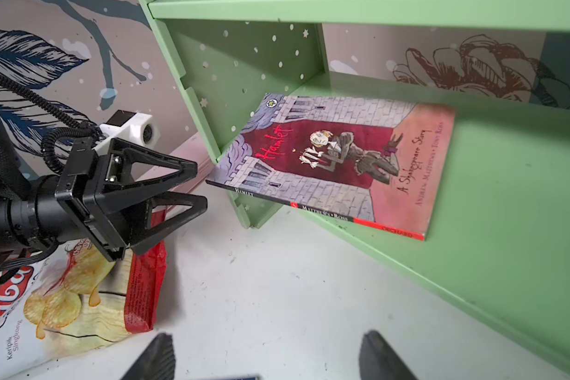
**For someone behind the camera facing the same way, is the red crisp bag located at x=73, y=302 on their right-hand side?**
no

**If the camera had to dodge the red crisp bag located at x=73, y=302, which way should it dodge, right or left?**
right

